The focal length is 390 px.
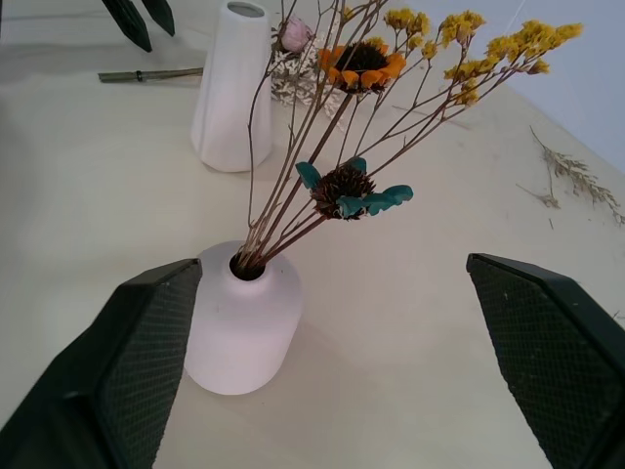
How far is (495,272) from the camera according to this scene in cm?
8.9

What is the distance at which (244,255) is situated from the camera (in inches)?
7.86

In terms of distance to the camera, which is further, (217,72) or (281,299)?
(217,72)

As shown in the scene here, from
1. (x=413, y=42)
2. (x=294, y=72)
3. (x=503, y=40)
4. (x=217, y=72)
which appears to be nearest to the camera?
(x=503, y=40)

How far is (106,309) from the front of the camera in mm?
68

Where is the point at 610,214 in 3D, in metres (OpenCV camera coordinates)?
(0.387, -0.022, 0.489)

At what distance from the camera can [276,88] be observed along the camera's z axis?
0.485 metres

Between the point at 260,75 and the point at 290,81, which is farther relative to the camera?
the point at 290,81

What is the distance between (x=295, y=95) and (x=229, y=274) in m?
0.353

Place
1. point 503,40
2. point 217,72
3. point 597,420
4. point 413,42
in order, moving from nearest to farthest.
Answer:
point 597,420, point 503,40, point 413,42, point 217,72

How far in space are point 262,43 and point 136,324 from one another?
300mm

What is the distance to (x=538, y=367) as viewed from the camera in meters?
0.073

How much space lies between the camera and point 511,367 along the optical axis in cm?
8.3

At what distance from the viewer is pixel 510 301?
8.3 centimetres

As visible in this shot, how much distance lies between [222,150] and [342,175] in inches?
8.94

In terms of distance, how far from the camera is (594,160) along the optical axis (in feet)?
1.908

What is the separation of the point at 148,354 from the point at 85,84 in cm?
44.9

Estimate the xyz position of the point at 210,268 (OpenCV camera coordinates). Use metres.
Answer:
(-0.050, 0.019, 0.202)

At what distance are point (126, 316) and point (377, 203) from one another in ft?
0.366

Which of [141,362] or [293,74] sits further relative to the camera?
[293,74]

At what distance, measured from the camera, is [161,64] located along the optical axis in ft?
1.558

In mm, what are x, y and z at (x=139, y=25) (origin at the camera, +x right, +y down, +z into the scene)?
(-184, -226, 423)
